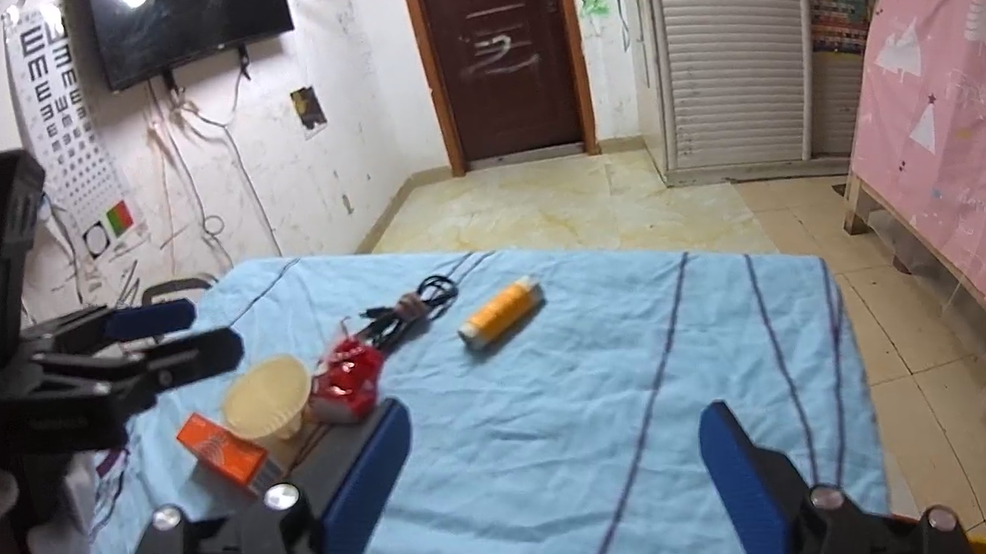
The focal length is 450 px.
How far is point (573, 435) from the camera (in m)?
0.198
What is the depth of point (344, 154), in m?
1.887
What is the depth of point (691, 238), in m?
1.666
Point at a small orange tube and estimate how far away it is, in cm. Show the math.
Pixel: (520, 299)
Edges: (465, 342), (539, 284)
Apparent size = sqrt((539 - 465)^2 + (342 - 284)^2) = 94 px
Actual size: about 5.8 cm
Depth = focal length * actual size / apparent size = 450 * 5.8 / 94 = 27.8 cm
